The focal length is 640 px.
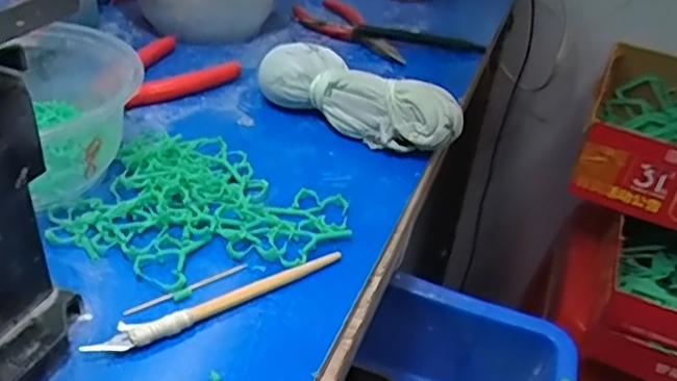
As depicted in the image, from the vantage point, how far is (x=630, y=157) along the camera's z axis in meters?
0.648

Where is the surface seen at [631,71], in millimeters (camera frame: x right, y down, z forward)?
(384, -156, 834)

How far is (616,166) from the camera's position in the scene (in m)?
0.664

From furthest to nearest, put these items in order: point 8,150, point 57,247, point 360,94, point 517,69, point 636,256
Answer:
point 517,69 → point 636,256 → point 360,94 → point 57,247 → point 8,150

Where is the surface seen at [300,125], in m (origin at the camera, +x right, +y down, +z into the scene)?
(-0.025, -0.043, 0.422)

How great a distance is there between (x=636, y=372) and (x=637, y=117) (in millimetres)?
360

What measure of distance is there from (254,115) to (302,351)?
0.644 ft

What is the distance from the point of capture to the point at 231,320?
27.7 centimetres

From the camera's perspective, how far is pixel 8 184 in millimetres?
219

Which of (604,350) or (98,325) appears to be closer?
(98,325)

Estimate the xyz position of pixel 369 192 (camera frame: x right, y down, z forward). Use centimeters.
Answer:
(1.8, 0.1, 36.4)

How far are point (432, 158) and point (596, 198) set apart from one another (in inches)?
14.53

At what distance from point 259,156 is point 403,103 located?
93 mm

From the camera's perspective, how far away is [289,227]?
0.325 m

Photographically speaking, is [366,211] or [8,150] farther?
[366,211]

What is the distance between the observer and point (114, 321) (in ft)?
0.894

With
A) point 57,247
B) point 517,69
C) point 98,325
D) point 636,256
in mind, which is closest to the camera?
point 98,325

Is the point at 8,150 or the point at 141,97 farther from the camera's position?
the point at 141,97

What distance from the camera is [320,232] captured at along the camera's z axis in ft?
1.074

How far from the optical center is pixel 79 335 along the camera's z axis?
26.6 centimetres

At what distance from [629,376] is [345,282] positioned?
465 millimetres

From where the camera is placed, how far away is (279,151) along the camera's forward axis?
396 mm

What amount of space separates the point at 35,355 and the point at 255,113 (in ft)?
0.736
